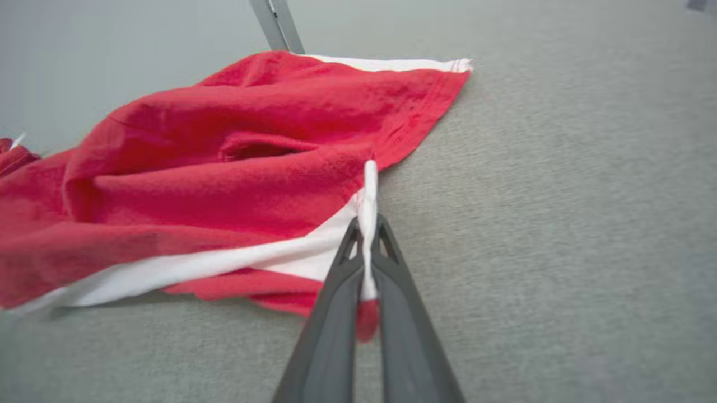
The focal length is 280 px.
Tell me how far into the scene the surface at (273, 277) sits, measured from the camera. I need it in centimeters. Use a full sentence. From the lens, the surface at (273, 277) is about 14.2 centimeters away.
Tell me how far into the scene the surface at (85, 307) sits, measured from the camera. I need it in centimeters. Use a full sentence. From the lens, the surface at (85, 307) is about 17.1 centimeters away.
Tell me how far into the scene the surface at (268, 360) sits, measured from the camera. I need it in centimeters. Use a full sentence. From the lens, the surface at (268, 360) is about 13.0 centimeters away.
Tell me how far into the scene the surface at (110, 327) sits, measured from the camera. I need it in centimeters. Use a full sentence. From the lens, the surface at (110, 327) is about 15.9 centimeters away.
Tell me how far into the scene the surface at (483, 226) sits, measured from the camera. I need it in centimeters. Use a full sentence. From the lens, the surface at (483, 226) is about 14.2 centimeters away.
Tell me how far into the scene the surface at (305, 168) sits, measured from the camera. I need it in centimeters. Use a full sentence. From the lens, the surface at (305, 168) is about 15.2 centimeters away.
